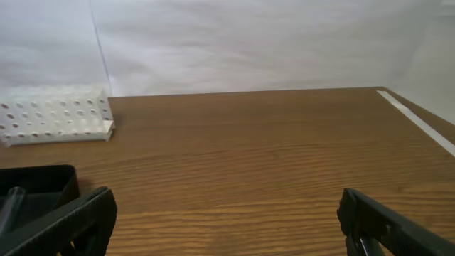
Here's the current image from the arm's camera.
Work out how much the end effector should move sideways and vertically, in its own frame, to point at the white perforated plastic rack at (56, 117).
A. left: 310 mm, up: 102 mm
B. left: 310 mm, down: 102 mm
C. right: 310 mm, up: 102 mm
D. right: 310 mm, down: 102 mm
B. left: 310 mm, down: 102 mm
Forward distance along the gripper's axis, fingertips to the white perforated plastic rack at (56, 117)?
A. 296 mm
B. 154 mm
A. 296 mm
